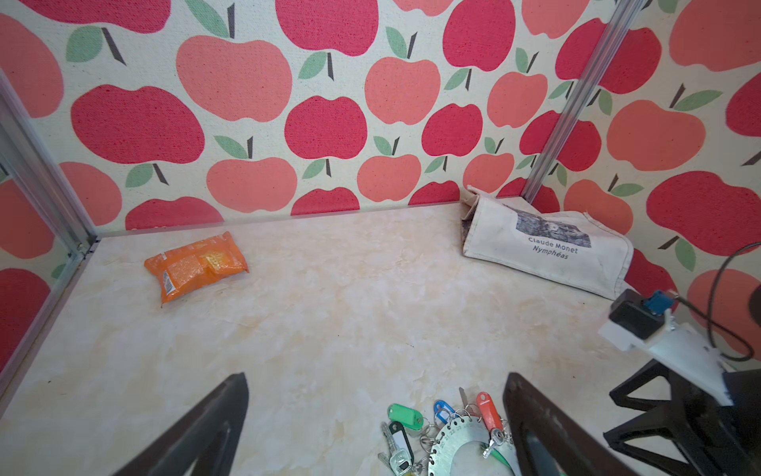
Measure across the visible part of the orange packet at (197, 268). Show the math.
Real size ≈ 7.9 cm
Edges: (188, 245), (204, 286)
Apparent size = sqrt((204 - 188)^2 + (286 - 245)^2) = 44 px
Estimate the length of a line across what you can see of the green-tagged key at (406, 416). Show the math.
Real size ≈ 5.0 cm
Edges: (388, 408), (422, 424)
Apparent size = sqrt((422 - 388)^2 + (424 - 408)^2) = 38 px
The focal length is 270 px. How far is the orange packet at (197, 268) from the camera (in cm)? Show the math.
Depth = focal length * real size / apparent size = 270 * 7.9 / 44 = 48.5 cm
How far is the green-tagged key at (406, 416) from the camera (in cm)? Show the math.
Depth = focal length * real size / apparent size = 270 * 5.0 / 38 = 35.5 cm
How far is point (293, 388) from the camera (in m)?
0.374
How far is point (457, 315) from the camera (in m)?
0.506
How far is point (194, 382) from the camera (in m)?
0.362
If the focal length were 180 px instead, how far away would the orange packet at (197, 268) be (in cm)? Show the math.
Depth = focal length * real size / apparent size = 180 * 7.9 / 44 = 32.3 cm
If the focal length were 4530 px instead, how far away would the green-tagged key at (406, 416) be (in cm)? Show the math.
Depth = focal length * real size / apparent size = 4530 * 5.0 / 38 = 596.1 cm
